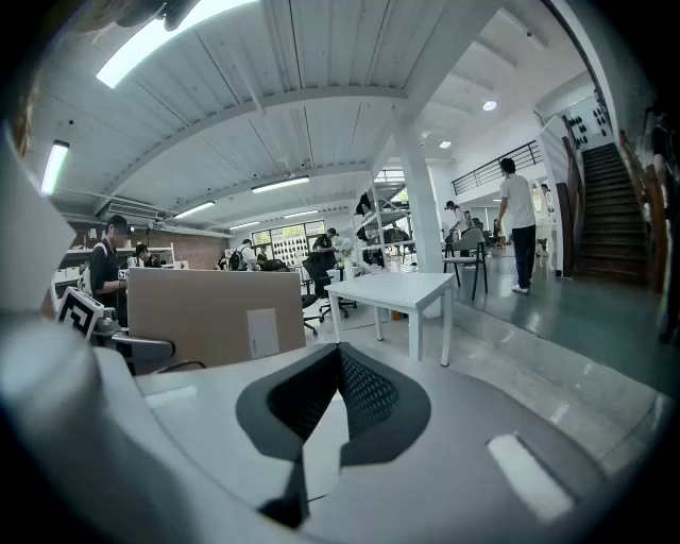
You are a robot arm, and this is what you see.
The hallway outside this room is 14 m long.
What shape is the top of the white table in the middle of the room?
The tabletop is rectangular.
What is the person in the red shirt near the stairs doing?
The shirt is white; they're standing.
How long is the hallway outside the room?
The hallway is 14 m long.
If you stretched a string from the spot @ [213, 315] straight to the table @ [391, 287], how long would it be? Give it in mm.
Straight-line distance, the spot @ [213, 315] to the table @ [391, 287]: 938 millimeters.
Give me the range from the camera to pixel [285, 313]. Give it in mm.
The camera depth at pixel [285, 313] is 331 millimeters.
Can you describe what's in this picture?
A wide fisheye view shows a bright workshop-like room with several people, tables, chairs and shelves, a staircase on the right, and a dark gripper at the bottom.
